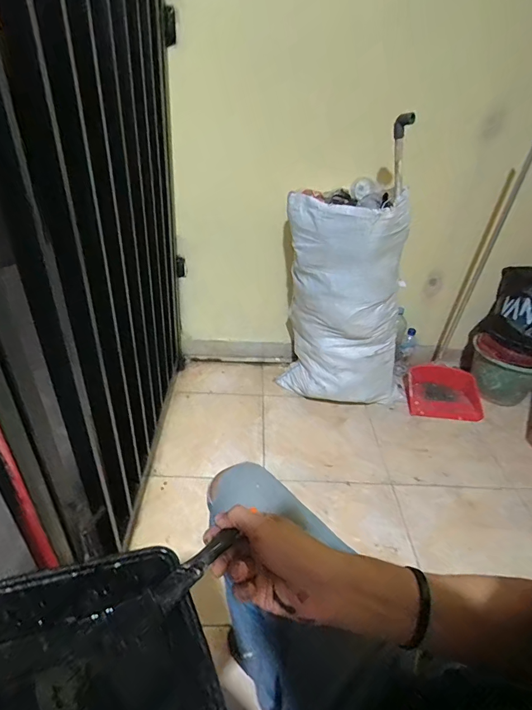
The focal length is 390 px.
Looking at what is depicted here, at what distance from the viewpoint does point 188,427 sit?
136.3 cm

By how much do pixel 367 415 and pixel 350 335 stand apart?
0.36m

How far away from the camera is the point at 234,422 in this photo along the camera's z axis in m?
1.42

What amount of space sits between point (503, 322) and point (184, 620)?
1657 millimetres

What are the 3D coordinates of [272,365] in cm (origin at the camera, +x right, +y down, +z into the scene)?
(2.9, 4.9, 175.7)

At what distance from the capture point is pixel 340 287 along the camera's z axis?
1200mm

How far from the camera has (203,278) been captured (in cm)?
167.1

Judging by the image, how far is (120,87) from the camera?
0.75 metres

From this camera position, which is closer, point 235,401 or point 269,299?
point 235,401

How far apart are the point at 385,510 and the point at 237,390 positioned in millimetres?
705

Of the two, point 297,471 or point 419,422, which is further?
point 419,422

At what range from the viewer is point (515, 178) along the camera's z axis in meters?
1.28

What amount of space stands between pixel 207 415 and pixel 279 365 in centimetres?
46.0

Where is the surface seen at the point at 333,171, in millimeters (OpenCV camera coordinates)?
(243, -658, 1414)

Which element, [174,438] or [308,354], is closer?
[174,438]

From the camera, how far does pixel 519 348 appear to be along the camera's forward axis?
156.1cm

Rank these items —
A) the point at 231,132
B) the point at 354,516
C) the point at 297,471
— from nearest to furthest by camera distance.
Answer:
the point at 354,516 < the point at 297,471 < the point at 231,132

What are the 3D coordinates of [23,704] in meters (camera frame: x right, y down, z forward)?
(-0.201, 0.290, 0.328)

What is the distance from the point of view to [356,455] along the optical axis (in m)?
1.37

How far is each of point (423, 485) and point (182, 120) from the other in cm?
153.9

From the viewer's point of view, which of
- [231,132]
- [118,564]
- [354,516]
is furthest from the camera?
[231,132]

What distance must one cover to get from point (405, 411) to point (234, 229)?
100.1 centimetres

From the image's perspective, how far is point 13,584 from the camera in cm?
32.4
